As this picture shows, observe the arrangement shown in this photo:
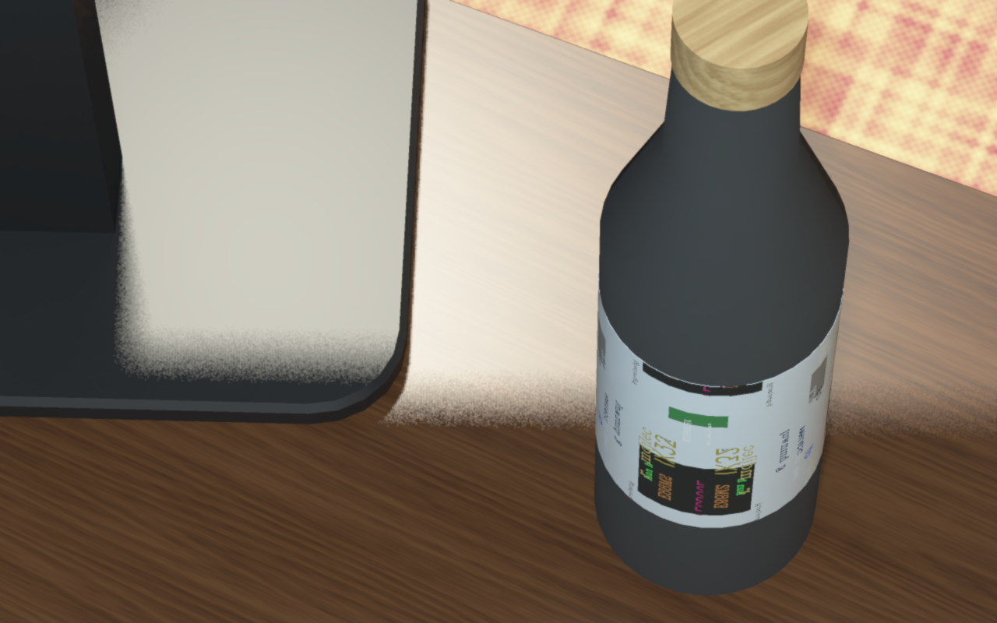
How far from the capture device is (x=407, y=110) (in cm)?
111.4

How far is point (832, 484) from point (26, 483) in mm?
219

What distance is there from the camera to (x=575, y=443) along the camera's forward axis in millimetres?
1072

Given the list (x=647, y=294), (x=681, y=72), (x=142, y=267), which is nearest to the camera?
(x=681, y=72)

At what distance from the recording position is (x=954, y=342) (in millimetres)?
1086

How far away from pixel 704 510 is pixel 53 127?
0.203m

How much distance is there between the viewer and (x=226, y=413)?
106.9 cm

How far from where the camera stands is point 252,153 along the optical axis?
1107 mm

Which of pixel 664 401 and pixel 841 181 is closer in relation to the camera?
pixel 664 401

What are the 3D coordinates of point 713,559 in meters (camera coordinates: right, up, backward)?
(0.056, -0.065, -1.029)

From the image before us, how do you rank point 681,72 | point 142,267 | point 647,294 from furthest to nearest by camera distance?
point 142,267 > point 647,294 > point 681,72

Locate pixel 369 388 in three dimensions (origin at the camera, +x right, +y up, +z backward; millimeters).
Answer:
(-35, -21, -1070)

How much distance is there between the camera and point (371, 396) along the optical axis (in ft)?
3.518

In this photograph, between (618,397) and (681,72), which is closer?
(681,72)

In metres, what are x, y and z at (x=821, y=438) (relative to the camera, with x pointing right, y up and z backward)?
(0.083, -0.033, -1.012)

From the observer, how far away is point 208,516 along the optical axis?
106.2cm

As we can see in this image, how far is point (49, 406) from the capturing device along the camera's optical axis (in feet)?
3.509

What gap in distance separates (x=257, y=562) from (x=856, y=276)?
187 mm

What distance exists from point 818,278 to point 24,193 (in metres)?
0.255

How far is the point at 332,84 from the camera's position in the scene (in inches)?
44.05

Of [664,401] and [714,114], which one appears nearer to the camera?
[714,114]

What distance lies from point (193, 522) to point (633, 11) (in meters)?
0.205

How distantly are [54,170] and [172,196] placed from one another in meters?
0.045
